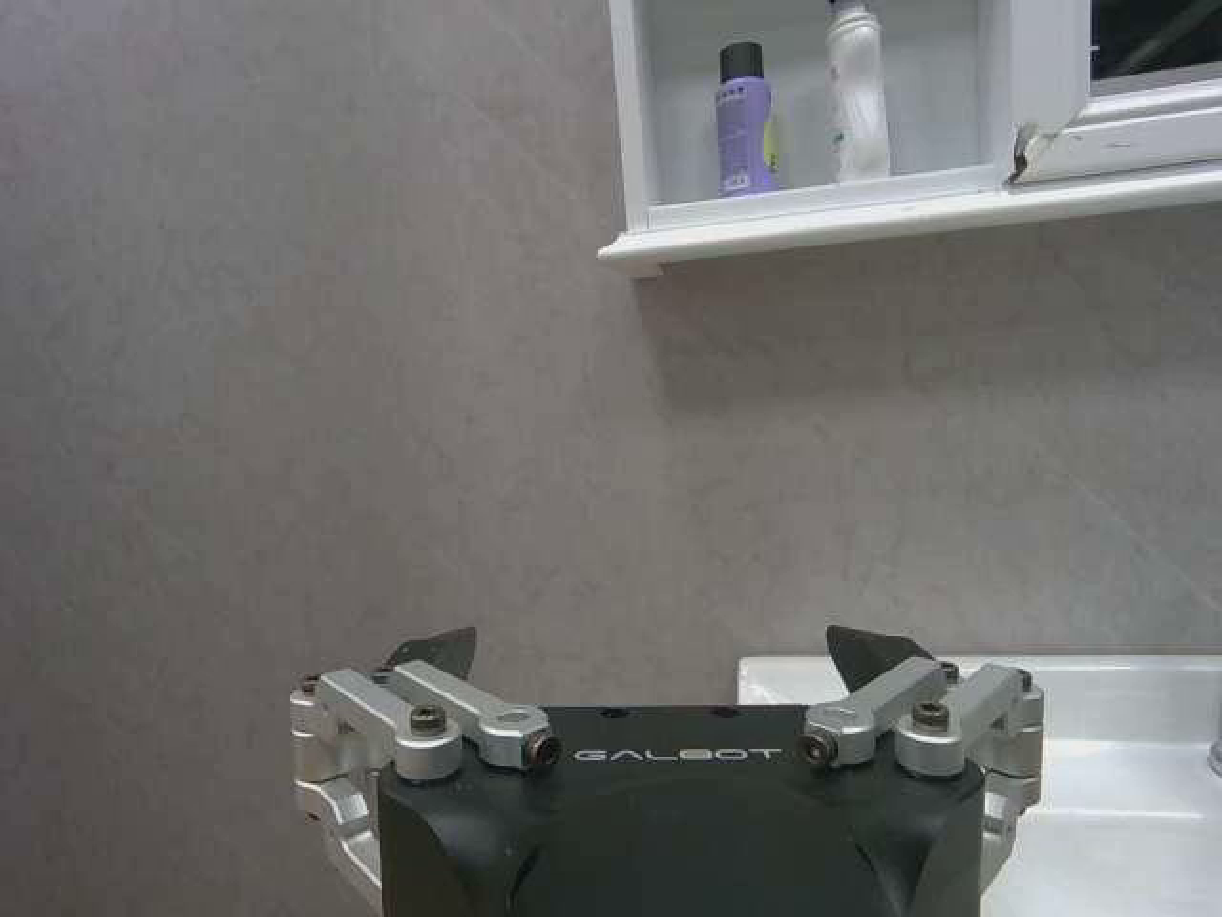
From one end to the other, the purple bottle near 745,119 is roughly 117 millimeters.
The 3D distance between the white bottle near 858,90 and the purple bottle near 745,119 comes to 84 millimeters.
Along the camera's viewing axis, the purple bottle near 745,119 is 581 millimeters out.
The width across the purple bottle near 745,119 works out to 43 millimeters.
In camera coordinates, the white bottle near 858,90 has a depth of 552 millimeters.
